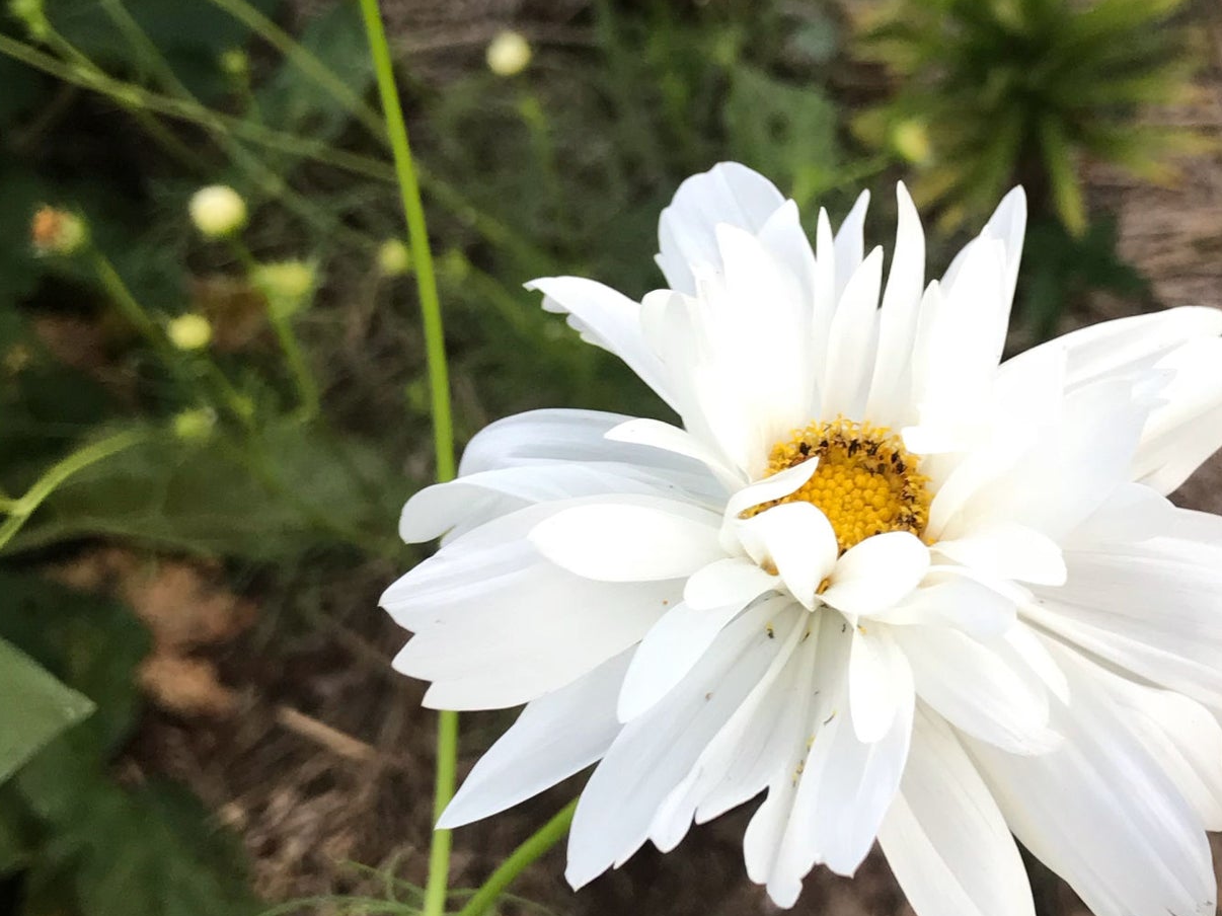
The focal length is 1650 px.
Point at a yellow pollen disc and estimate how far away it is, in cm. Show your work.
Position in the image: (855, 479)
Opposite edges: (776, 443), (927, 513)
Size in pixels = √((927 - 776)² + (513 - 443)²) = 166 px
Real size ≈ 1.4 cm
Depth = focal length · real size / size in pixels = 1650 · 1.4 / 166 = 13.9 cm
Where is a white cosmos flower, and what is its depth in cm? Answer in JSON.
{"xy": [873, 581], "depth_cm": 12.3}
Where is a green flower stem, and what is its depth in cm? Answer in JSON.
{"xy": [406, 197], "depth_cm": 15.3}
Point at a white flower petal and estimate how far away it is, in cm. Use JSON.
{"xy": [964, 865], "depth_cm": 12.8}
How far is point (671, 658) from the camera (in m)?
0.120
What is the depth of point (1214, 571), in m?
0.126
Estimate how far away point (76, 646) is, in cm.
21.6
